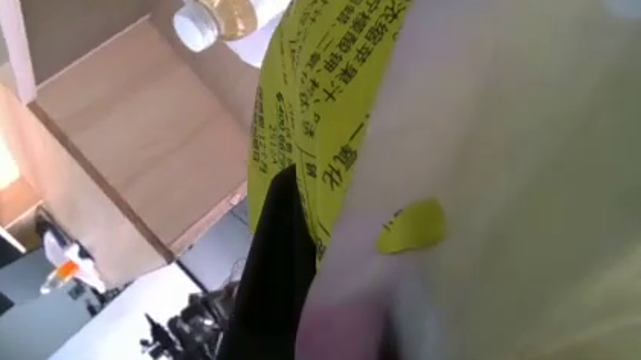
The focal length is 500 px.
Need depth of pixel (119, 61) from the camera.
31.8 in
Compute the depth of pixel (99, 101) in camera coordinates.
30.8 in
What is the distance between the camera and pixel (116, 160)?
30.6 in
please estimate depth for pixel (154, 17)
32.9 in
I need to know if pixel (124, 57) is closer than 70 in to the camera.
Yep
